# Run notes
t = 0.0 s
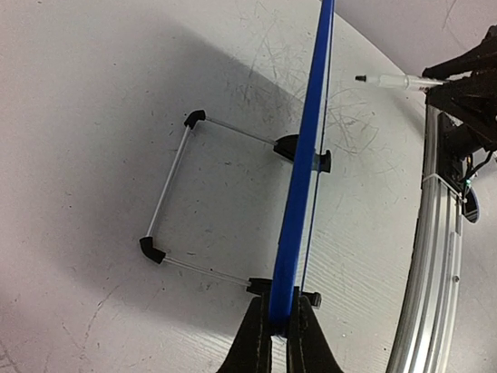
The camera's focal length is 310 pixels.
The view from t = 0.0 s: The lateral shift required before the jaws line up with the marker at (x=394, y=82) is 7.0 cm to the right.
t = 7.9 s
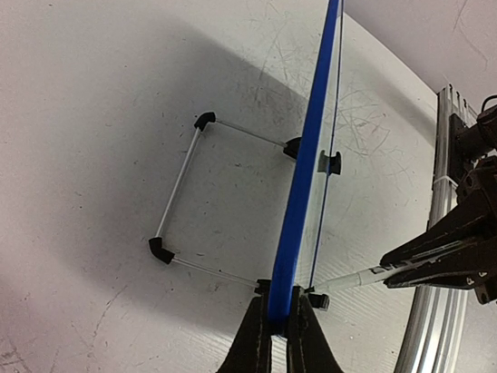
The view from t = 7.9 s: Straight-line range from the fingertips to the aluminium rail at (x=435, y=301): 35.3 cm.
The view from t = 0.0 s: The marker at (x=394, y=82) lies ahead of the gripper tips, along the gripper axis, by 12.3 cm.
